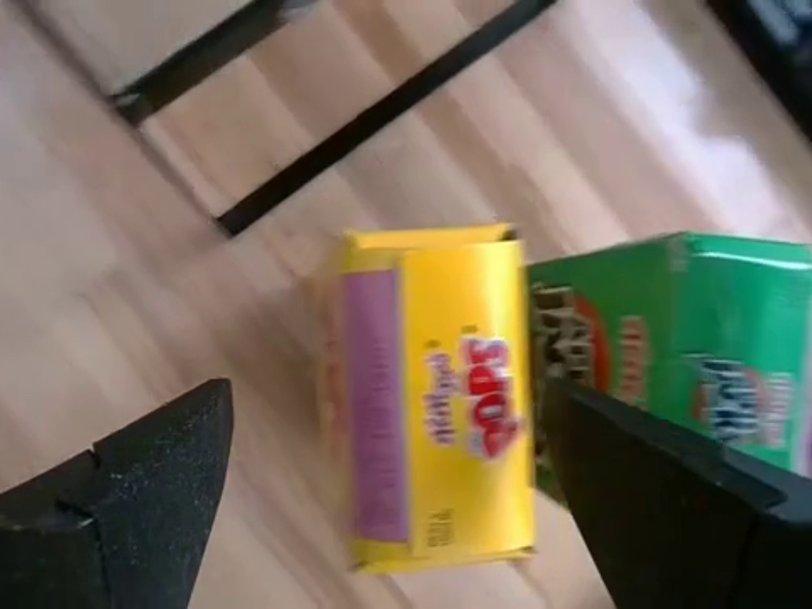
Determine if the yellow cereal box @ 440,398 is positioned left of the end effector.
no
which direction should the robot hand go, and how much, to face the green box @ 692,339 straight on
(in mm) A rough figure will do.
right 65 mm / up 8 mm
